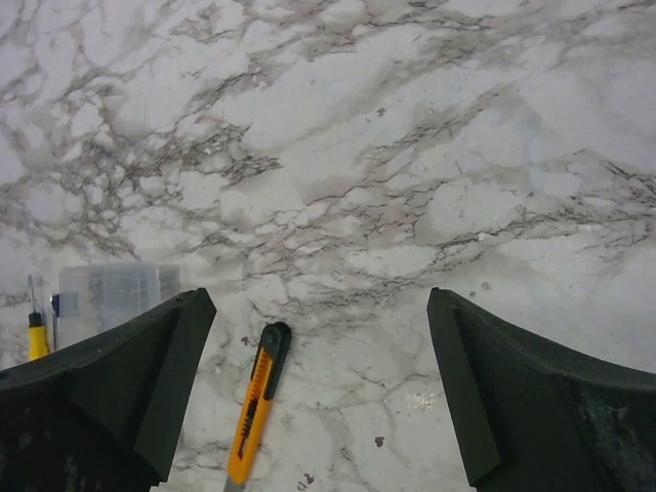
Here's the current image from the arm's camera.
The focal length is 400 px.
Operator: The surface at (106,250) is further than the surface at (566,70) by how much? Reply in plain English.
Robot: 0.184 m more distance.
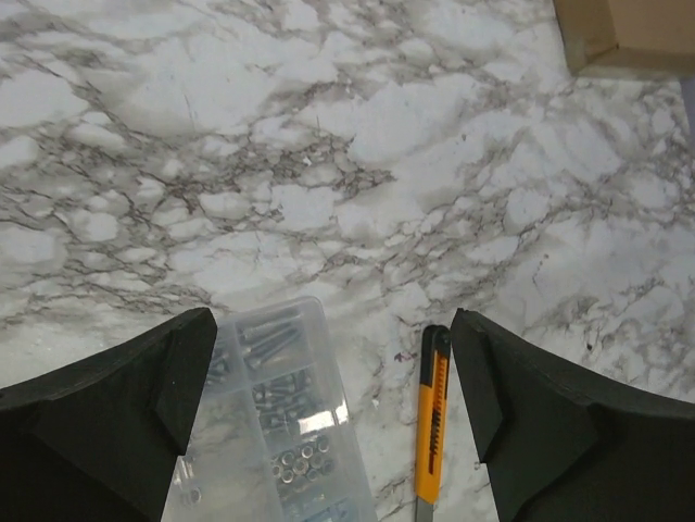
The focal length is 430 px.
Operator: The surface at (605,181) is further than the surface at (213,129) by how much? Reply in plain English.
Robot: 0.207 m more distance.
